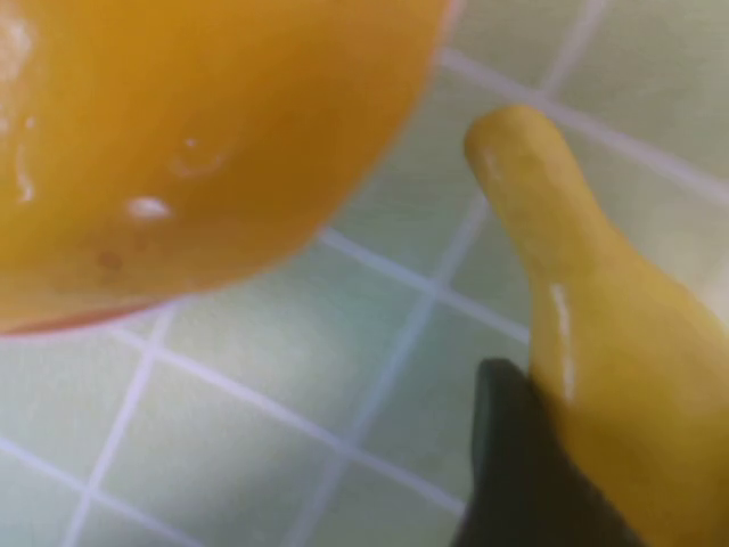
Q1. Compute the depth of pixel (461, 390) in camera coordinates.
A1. Around 16.2 cm

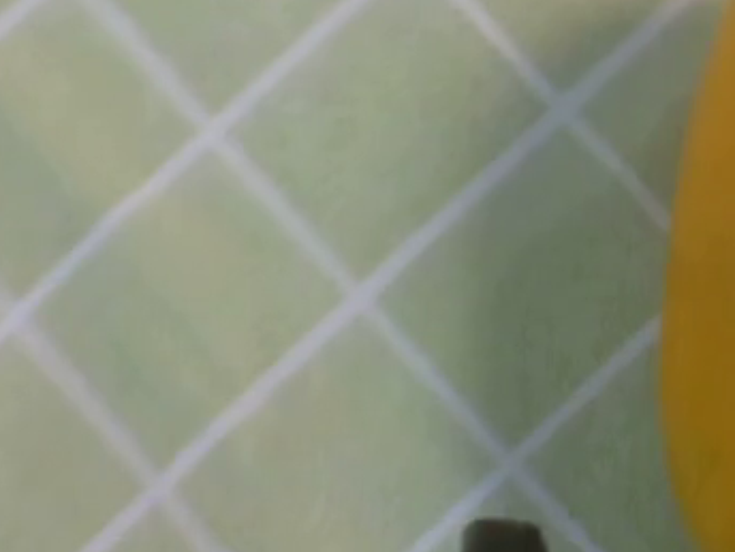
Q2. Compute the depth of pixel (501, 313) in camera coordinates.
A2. Around 23.0 cm

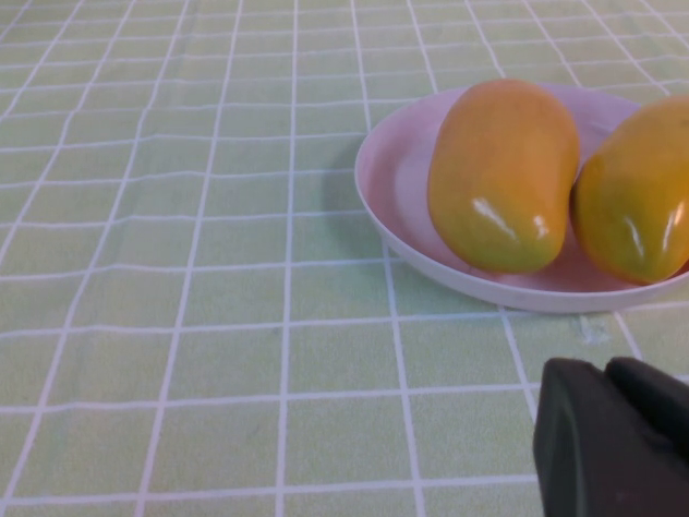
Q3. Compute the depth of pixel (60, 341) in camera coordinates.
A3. Around 28.8 cm

